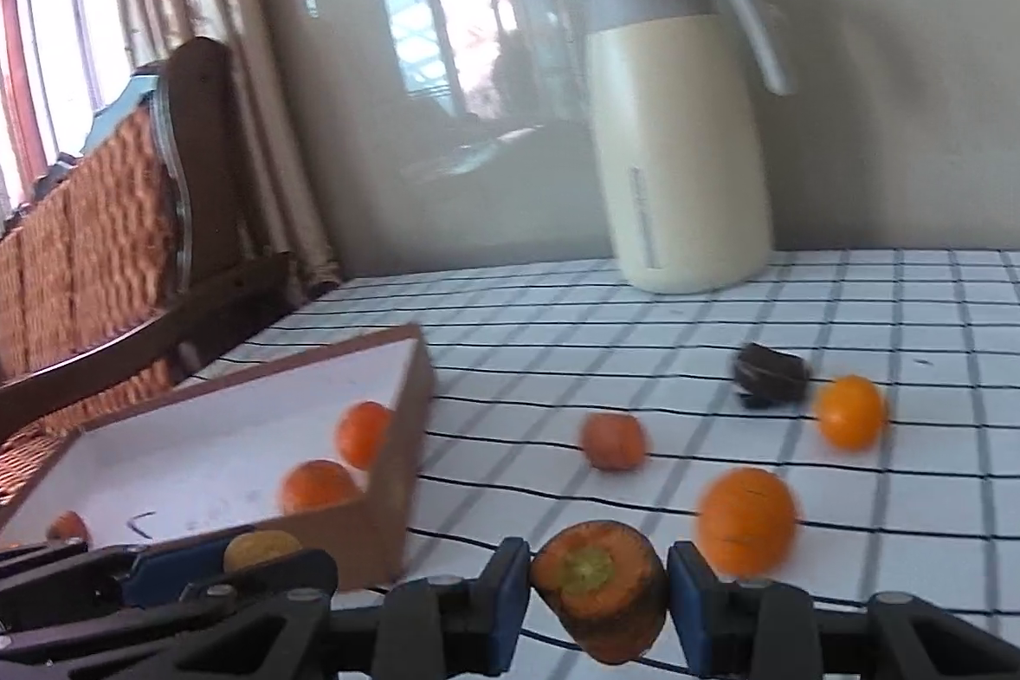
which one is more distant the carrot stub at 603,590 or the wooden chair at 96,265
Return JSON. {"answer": "wooden chair"}
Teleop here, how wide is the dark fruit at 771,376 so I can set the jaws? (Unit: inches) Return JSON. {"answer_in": 1.6}
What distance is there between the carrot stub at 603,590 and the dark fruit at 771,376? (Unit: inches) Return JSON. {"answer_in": 8.6}
